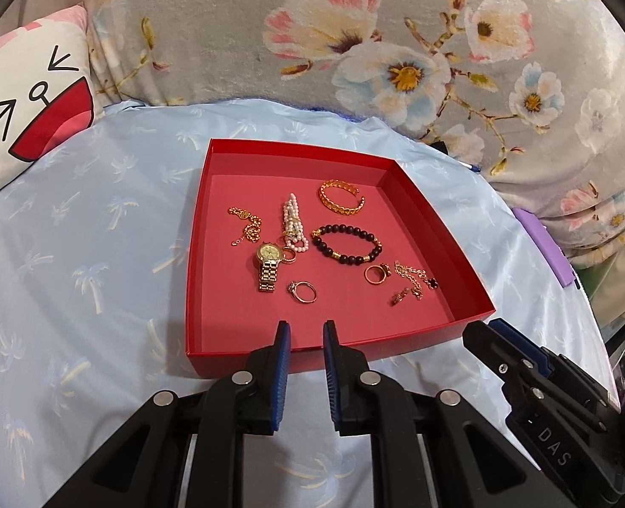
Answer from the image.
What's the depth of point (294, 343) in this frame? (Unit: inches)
Roughly 7.1 in.
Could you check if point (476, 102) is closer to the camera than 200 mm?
No.
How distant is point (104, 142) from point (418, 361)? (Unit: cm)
Roughly 47.6 cm.
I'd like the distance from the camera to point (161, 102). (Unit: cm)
Roughly 39.5 cm.
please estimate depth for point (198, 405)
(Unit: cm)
Roughly 6.8 cm.
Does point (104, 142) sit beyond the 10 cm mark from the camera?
Yes.
